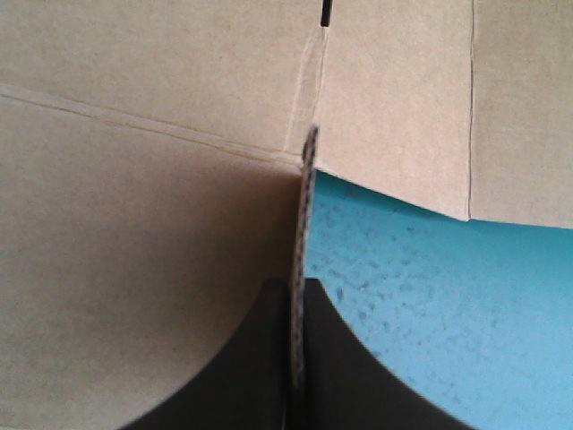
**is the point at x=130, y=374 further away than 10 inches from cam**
no

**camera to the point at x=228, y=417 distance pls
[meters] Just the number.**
0.061

